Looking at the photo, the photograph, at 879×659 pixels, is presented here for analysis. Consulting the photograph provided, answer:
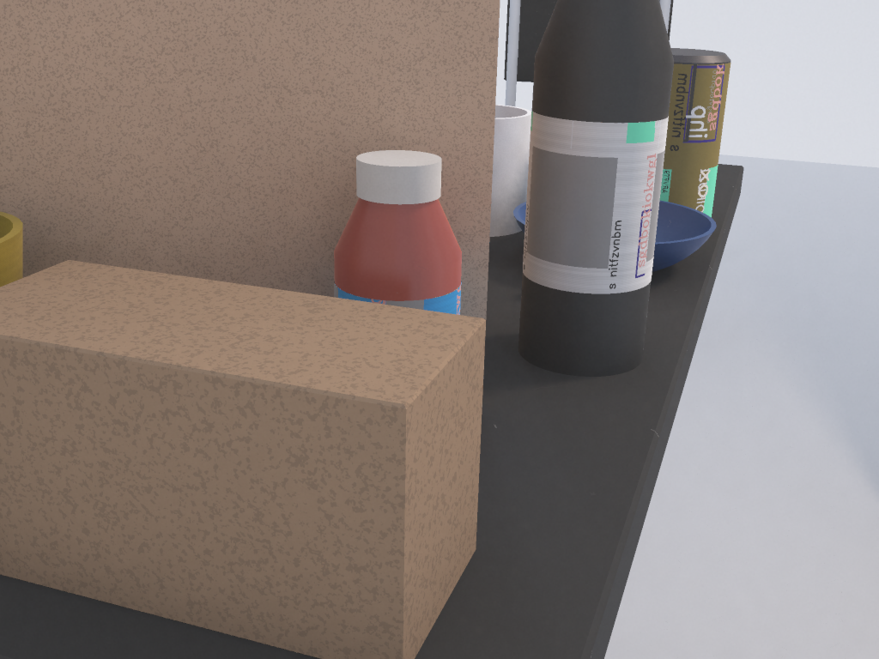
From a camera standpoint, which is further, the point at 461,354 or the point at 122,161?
the point at 122,161

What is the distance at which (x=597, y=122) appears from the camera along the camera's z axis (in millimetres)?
407

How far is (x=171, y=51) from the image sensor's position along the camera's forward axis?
0.347 m

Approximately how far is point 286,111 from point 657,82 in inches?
6.15

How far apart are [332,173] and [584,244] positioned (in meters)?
0.120

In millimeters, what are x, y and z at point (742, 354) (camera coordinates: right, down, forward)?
(726, 61, 2350)

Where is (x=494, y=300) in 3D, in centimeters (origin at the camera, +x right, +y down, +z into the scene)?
(3.0, -1.6, 54.4)

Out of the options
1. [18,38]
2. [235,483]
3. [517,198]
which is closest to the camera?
[235,483]

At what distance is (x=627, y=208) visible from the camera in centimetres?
42.2

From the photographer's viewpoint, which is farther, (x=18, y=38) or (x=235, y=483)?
(x=18, y=38)

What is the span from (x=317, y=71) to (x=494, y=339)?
0.180 metres

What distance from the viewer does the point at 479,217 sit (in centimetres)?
38.5

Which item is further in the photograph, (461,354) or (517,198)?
(517,198)

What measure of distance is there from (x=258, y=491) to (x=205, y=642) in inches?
2.03

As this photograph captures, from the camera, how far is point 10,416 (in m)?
0.271

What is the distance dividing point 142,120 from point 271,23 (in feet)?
0.192

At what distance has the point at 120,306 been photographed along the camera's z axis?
0.286 metres

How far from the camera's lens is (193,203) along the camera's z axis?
367 millimetres

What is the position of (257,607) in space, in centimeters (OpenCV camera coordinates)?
(-4.9, 7.5, 26.5)

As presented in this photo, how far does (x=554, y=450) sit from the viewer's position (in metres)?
0.379

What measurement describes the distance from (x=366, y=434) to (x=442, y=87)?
17.5cm

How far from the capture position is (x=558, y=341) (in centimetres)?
44.6

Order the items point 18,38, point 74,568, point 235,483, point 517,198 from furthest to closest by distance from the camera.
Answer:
point 517,198 → point 18,38 → point 74,568 → point 235,483
